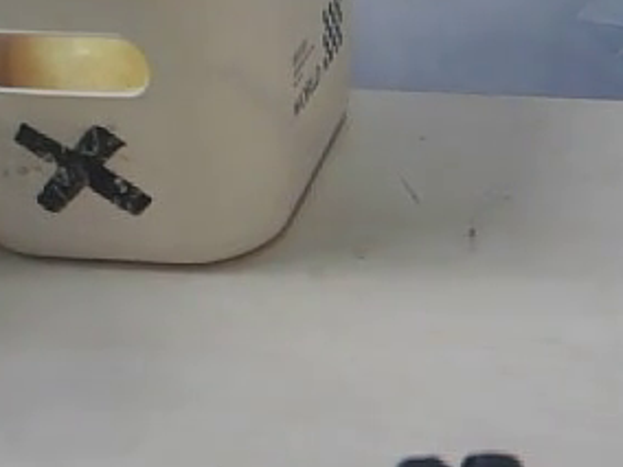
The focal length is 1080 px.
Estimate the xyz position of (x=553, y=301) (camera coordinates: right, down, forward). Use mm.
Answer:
(107, 30, 472)

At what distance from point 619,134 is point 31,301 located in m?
0.332

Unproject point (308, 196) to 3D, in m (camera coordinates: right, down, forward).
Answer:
(-0.002, -0.020, 0.579)

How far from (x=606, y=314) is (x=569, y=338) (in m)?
0.025

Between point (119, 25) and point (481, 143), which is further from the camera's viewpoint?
point (481, 143)

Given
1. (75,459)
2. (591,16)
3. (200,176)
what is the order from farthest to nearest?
(591,16) → (200,176) → (75,459)

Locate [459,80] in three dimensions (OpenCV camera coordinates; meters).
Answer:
(0.113, -0.118, 0.821)

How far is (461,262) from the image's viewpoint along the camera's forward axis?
50.8 cm

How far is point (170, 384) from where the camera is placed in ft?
1.466

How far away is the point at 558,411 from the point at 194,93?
0.203 m

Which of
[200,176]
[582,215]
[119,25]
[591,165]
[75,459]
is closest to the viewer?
[75,459]

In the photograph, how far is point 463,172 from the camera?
1.930ft

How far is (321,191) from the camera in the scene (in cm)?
58.0

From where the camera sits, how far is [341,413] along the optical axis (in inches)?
16.52

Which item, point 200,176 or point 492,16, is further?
point 492,16

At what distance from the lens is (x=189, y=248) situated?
1.692 feet

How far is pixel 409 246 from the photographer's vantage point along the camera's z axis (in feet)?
1.719

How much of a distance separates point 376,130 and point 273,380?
24.2 cm

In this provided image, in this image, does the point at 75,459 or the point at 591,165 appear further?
the point at 591,165

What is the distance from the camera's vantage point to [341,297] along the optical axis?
491 mm

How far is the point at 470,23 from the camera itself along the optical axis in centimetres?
79.4

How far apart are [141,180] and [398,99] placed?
23.4cm
